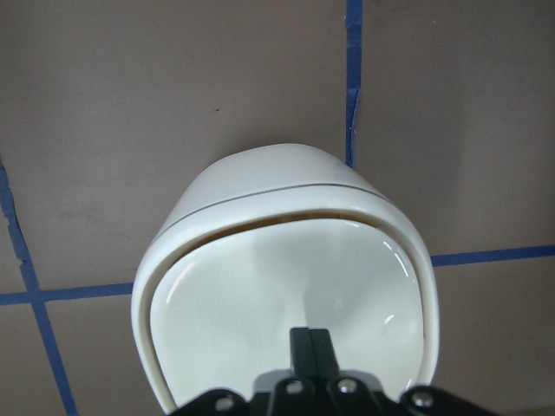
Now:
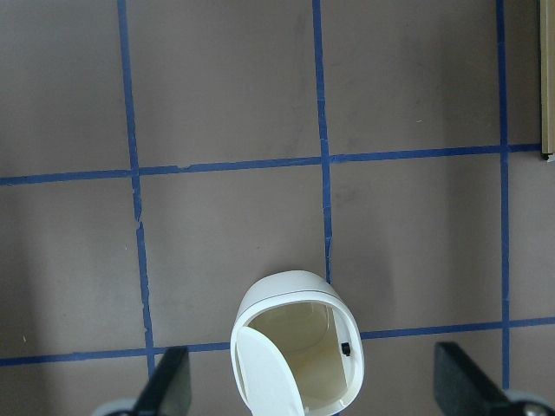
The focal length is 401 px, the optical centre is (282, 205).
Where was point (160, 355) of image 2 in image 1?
[55, 305]
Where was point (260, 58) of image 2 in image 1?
out of view
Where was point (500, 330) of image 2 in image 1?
out of view
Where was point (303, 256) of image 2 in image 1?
[304, 126]
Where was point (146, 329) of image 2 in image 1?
[20, 261]
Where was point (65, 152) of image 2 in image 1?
out of view
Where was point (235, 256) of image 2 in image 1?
[171, 126]
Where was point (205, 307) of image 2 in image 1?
[124, 222]
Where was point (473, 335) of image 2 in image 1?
out of view
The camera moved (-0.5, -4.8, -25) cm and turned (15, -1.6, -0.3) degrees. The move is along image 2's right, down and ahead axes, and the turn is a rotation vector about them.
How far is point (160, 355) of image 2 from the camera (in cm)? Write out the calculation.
Match in image 1: (55, 305)
Lens distortion: small
Corrected for the turn = (55, 305) rotated by (-15, 1.6, 0.3) degrees = (45, 423)
Disparity in x = 45 - 160 = -115 px
Pixels from centre = 45 - 282 = -237 px
Depth = (focal length × move right - pixels from centre × move ahead) / disparity = (401 × (-0.5) - (-237) × (-25)) / (-115) = (-200.5 - 5925) / (-115) = -6125.5 / (-115) = 53.3 cm
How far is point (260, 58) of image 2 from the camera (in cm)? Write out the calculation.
Match in image 1: out of view, so can't triangulate
Depth ≈ 50.1 cm
